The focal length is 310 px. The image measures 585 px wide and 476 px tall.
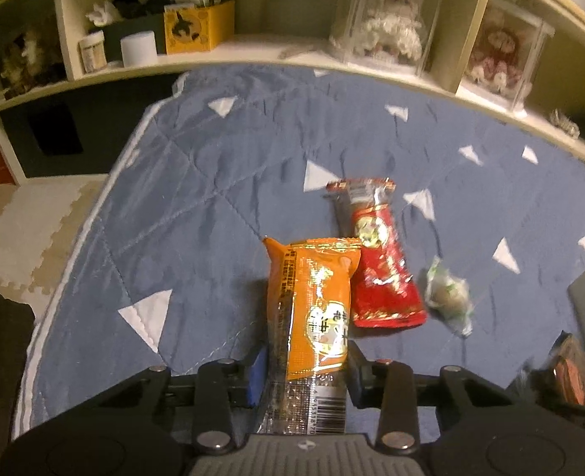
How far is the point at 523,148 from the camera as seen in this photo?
40.3 cm

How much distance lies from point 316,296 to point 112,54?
0.632 meters

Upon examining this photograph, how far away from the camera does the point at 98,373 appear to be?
0.509 feet

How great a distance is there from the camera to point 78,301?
0.607ft

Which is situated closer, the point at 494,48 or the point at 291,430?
the point at 291,430

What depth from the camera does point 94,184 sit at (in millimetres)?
632

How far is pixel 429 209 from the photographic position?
0.916 ft

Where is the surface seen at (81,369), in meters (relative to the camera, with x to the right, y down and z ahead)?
(-0.138, 0.079, 0.155)

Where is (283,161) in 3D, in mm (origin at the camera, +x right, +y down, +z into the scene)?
(-8, -71, 287)

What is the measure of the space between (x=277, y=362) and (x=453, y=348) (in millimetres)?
151

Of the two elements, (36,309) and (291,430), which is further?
(36,309)

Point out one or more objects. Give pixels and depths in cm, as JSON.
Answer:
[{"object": "red foil packet", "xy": [380, 271], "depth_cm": 20.2}, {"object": "blue quilted blanket", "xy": [206, 187], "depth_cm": 25.8}, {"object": "long orange foil snack packet", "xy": [312, 305], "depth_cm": 13.6}]

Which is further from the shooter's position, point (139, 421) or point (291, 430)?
point (291, 430)

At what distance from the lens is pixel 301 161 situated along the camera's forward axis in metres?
0.291

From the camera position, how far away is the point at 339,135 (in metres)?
0.324

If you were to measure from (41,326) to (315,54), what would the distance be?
56.0 centimetres

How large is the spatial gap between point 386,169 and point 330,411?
0.246 meters

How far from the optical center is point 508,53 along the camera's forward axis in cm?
42.9
